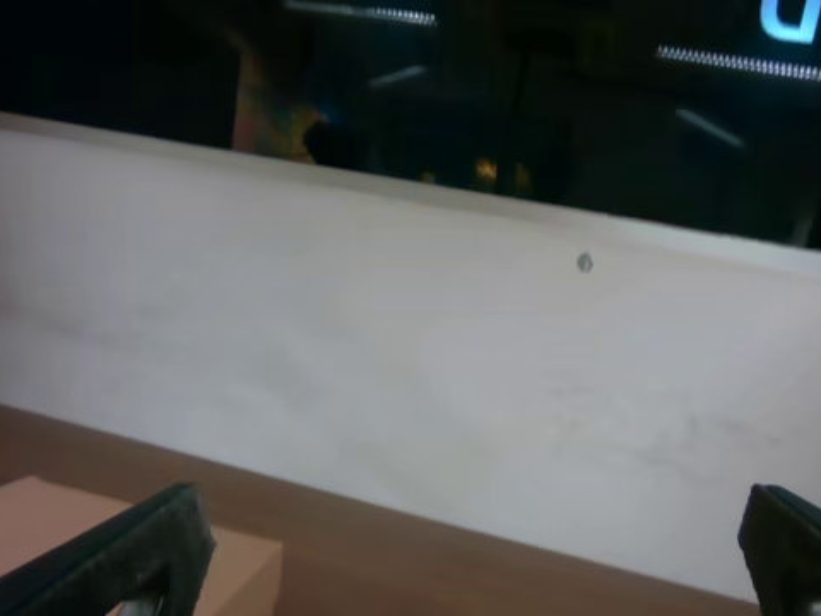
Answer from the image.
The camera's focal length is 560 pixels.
1. How should the TCP move vertically in its camera image, up or down, to point straight at the box at (17,521)?
Down
2. Does the TCP fall short of the box at (17,521) after 70 millimeters along its heading?
Yes
3. If I wanted my jaws lined up with the box at (17,521), how far would I slide sideways? No need to be exact.
288 millimeters to the left
